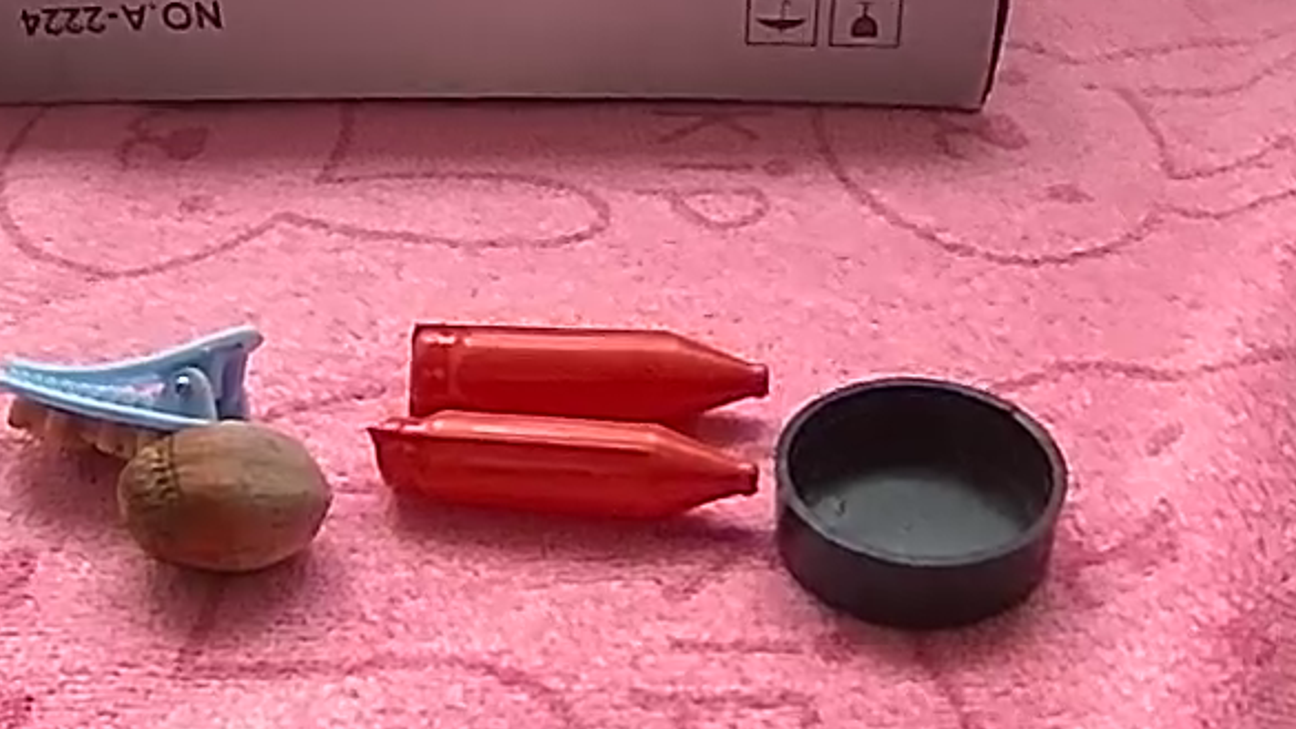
Query: With image x growing to the right, if the target is the brown nut near 222,493 and the gripper is at the black round plastic cap near 922,493, is the error (target x minus gripper x) negative or positive?
Result: negative
Query: In the camera's view, should the gripper head left or right to get from the black round plastic cap near 922,493 to the brown nut near 222,493?
Result: left
